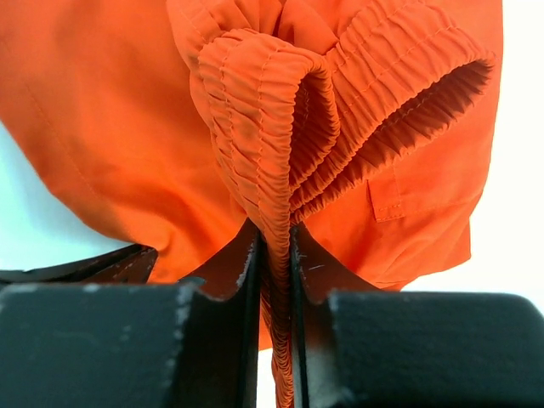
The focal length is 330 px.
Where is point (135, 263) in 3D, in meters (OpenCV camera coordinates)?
(-0.088, 0.035, 0.210)

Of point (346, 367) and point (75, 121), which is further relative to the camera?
point (75, 121)

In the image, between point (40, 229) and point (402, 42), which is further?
point (40, 229)

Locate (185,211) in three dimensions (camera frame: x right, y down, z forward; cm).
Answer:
(-6.1, 0.2, 23.0)

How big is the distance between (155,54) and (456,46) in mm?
161

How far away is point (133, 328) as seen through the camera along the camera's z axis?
3.5 centimetres

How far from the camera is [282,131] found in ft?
0.35

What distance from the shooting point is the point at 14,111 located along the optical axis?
8.23 inches

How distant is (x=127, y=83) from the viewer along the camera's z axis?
0.21 metres

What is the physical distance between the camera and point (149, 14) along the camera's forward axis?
188 mm

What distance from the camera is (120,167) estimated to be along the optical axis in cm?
22.1

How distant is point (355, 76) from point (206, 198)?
0.13 metres

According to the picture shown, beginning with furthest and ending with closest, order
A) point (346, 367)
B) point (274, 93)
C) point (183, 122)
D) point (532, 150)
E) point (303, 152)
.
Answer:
point (532, 150) → point (183, 122) → point (303, 152) → point (274, 93) → point (346, 367)

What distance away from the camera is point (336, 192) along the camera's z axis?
155 mm

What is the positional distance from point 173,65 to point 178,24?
0.06 meters

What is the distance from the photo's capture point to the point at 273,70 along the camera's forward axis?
10.7cm

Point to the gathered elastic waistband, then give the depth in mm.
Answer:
[256,127], 112 mm

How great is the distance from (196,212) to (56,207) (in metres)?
0.10
